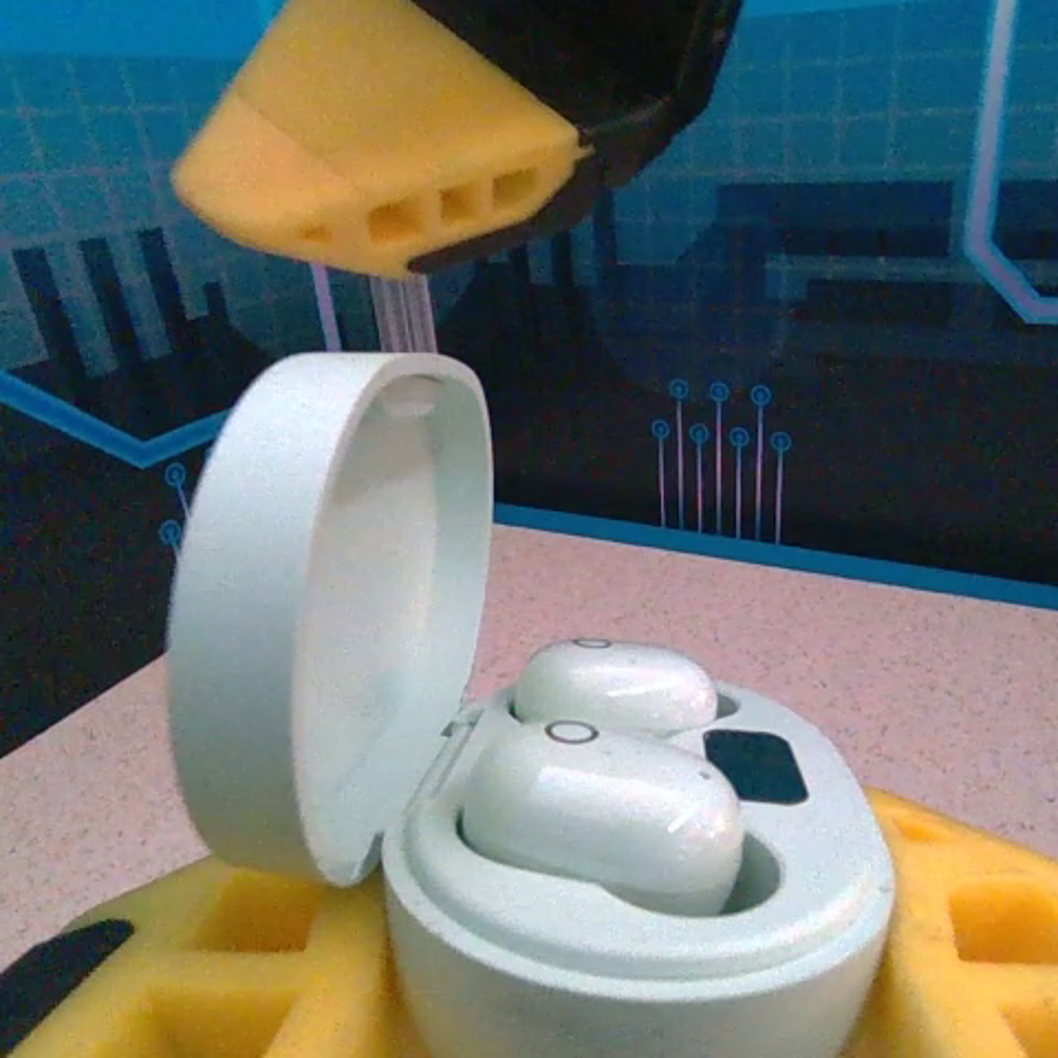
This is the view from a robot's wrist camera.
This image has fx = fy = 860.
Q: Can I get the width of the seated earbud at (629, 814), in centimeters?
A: That'd be about 1.2 cm.
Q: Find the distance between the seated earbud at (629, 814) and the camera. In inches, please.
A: About 2.5 in.
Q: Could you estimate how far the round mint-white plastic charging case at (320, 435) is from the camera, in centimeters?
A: 5.9 cm, roughly.
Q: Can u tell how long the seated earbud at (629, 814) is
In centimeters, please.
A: Approximately 2.1 cm.
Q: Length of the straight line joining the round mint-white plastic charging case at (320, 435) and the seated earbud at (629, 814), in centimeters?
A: My estimate is 3.5 cm.
